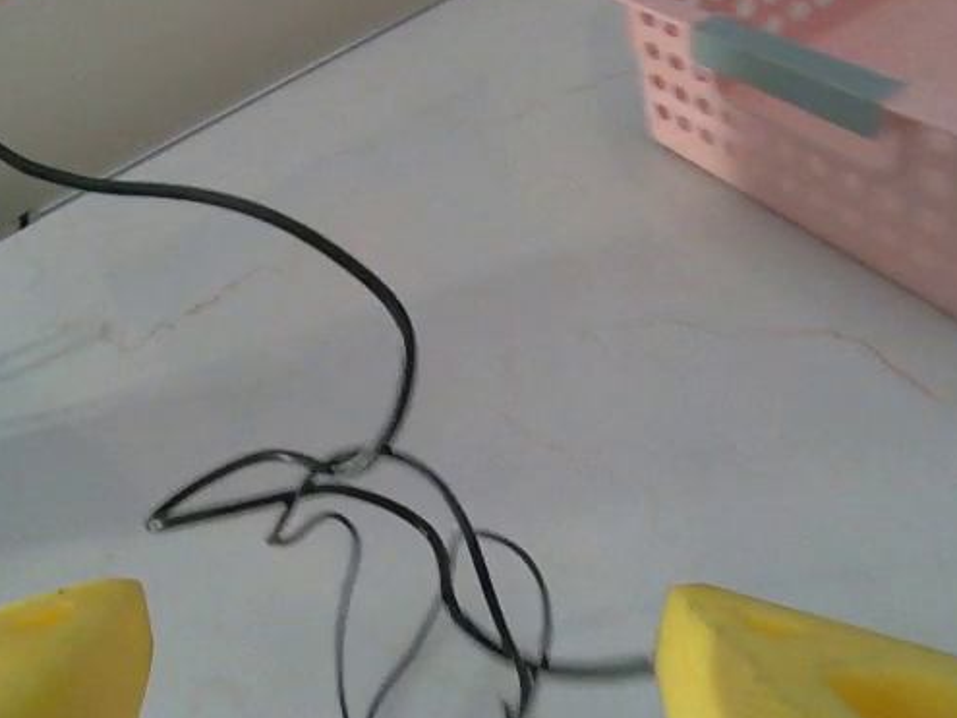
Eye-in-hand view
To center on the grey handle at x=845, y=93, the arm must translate right.
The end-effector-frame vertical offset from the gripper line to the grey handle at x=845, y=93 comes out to 39 millimetres up.
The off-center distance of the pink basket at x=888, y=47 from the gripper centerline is 225 millimetres to the right.
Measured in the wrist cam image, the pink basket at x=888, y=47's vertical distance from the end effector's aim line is 39 millimetres up.
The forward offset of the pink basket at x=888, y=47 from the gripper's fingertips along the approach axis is 306 millimetres.
